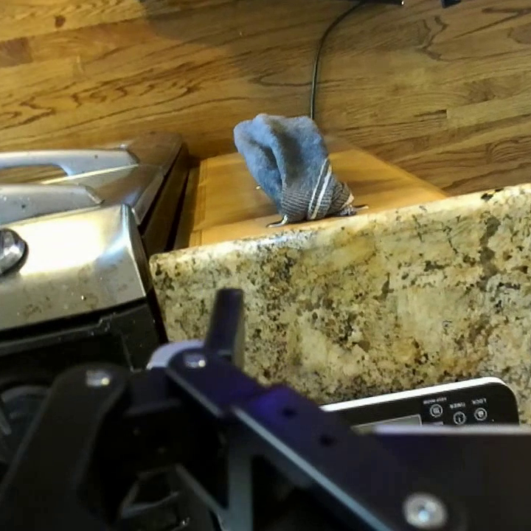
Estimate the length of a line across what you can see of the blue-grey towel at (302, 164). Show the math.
True span ~ 10.5 cm
Edges: (259, 187), (328, 152)
Span in pixels = sqrt((328 - 259)**2 + (187 - 152)**2) = 77 px
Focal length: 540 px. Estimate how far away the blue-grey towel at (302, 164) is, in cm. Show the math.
Depth = focal length * true span / span in pixels = 540 * 10.5 / 77 = 73.6 cm
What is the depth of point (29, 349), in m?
0.54
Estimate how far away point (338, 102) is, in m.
1.44
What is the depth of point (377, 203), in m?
0.67
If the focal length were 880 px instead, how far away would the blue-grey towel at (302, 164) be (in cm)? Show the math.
Depth = focal length * true span / span in pixels = 880 * 10.5 / 77 = 120.0 cm
